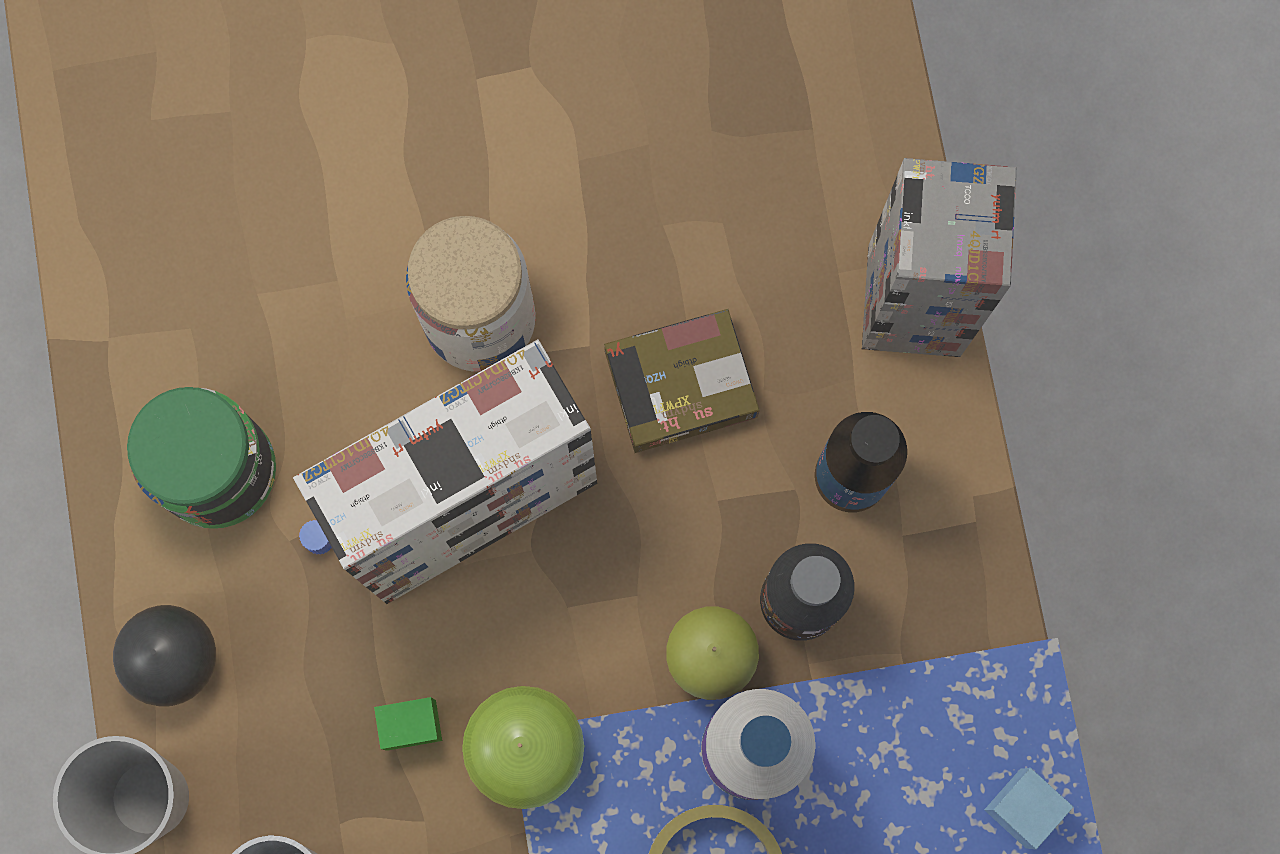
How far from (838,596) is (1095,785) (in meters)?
1.02

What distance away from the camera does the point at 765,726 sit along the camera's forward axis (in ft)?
3.98

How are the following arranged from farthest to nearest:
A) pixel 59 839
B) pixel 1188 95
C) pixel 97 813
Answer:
pixel 1188 95 > pixel 59 839 > pixel 97 813

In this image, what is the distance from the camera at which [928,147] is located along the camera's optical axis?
145.3 centimetres

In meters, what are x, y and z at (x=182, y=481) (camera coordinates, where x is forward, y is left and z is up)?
(1.306, 0.292, -0.035)

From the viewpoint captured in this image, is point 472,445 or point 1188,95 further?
point 1188,95

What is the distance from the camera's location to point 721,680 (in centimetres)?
133.0

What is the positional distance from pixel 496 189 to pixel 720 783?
44.9cm

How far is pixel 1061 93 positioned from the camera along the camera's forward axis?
7.705 feet

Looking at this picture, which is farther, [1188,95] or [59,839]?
[1188,95]

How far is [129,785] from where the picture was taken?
4.481 ft

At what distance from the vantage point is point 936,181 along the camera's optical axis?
1.24 meters

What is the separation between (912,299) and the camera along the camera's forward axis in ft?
4.20

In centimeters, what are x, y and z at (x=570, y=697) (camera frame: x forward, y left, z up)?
(138.1, 4.7, -18.3)

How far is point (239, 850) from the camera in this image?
1257mm

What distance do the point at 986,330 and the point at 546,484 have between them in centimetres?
110.4
